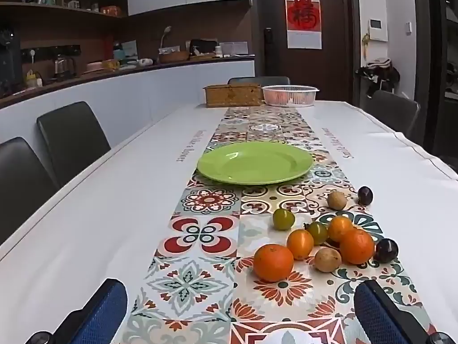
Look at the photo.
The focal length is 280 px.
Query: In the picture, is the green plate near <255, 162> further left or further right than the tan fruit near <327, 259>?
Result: left
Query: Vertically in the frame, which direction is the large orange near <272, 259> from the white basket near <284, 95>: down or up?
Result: down
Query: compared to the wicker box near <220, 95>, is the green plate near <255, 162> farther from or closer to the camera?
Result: closer
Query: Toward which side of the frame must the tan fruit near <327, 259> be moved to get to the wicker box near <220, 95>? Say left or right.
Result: left
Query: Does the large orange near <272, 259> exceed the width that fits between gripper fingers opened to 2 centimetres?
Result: yes
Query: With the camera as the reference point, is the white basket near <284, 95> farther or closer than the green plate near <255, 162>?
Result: farther
